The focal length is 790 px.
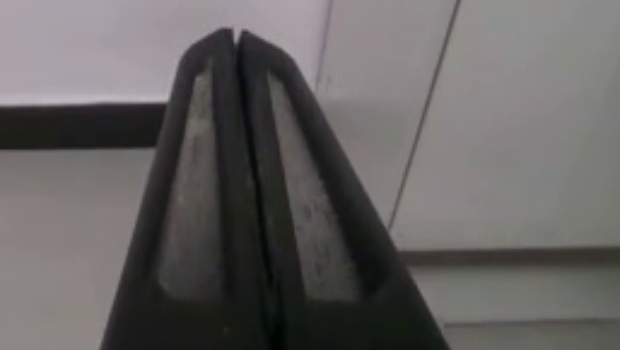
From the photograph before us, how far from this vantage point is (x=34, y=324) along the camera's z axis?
2.460ft

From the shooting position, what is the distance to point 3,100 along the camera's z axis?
2.673ft

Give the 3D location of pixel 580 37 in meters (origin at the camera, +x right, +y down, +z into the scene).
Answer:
(0.184, -0.097, 0.578)

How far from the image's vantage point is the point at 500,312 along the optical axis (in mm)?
856

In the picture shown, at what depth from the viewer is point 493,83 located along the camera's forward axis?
59.3 centimetres

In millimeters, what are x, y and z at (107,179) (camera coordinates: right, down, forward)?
(-230, 6, 861)

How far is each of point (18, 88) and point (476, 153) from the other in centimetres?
47.8

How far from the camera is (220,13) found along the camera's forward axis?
2.609 feet

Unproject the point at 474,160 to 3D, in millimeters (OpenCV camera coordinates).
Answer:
(126, -13, 656)

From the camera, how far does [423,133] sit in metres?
0.617

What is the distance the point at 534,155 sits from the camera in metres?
0.667

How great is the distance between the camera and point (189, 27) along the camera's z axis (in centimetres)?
79.8

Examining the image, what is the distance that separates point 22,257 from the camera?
78.7cm

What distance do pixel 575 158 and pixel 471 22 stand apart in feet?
0.634
